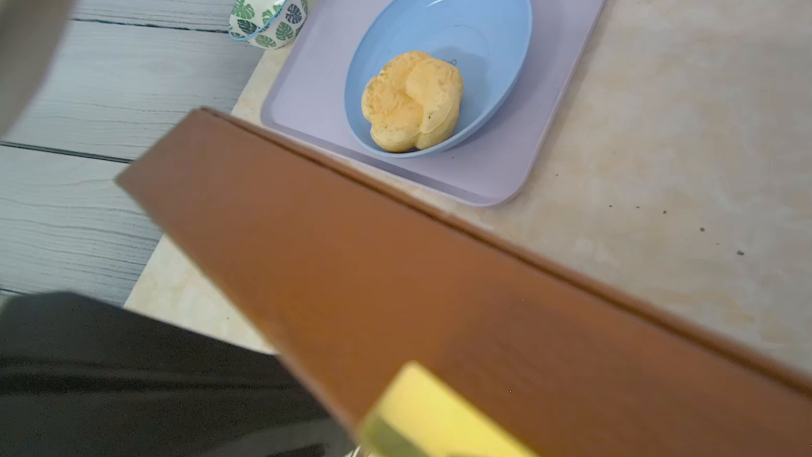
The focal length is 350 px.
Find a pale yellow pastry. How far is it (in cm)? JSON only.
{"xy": [411, 98], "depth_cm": 30.7}
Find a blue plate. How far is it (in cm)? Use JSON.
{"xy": [460, 16], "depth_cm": 34.8}
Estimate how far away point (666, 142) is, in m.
0.24
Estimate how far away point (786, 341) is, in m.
0.19
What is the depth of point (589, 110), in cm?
27.0
